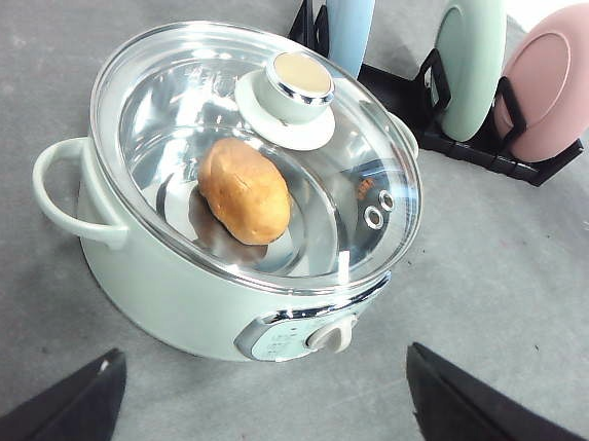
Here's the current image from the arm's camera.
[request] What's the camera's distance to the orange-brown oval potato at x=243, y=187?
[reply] 13.9 inches
